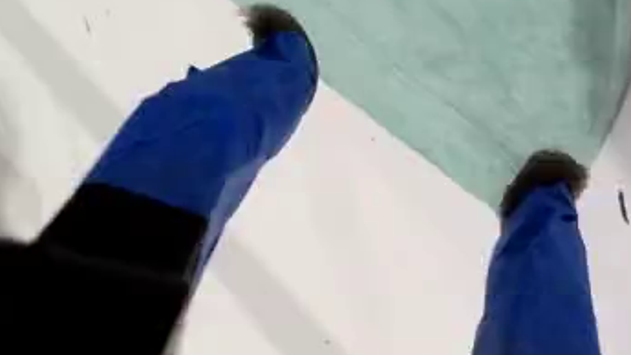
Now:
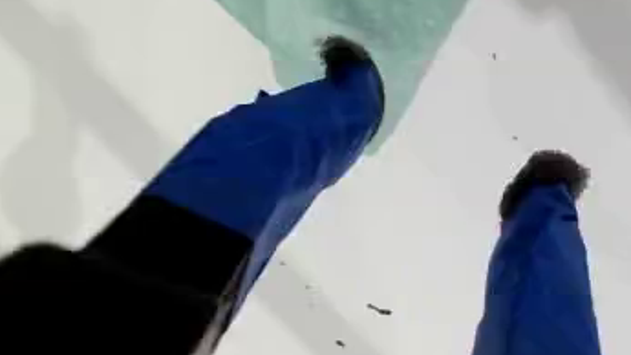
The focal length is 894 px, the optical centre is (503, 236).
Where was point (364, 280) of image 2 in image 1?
[394, 347]
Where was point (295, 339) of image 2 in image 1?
out of view
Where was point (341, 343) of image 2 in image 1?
out of view
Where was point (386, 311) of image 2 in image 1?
out of view
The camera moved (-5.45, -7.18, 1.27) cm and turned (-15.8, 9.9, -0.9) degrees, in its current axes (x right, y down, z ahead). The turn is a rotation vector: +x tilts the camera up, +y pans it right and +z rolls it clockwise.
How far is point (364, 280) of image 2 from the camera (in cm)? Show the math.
Match in image 1: (394, 347)
Lens distortion: small
Without the rotation = (394, 347) rotated by (15.8, -9.9, 0.9) degrees = (231, 95)
Disparity in y = 95 - 280 = -185 px
Pixels from centre = 95 - 236 = -141 px
Depth = (focal length × move down - pixels from centre × move ahead) / disparity = (894 × (-7.18) - (-141) × 1.27) / (-185) = (-6418.92 - (-179.07)) / (-185) = -6239.85 / (-185) = 33.7 cm
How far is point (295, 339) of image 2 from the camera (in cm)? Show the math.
Match in image 1: out of view, so can't triangulate
Estimated depth ≈ 36.9 cm
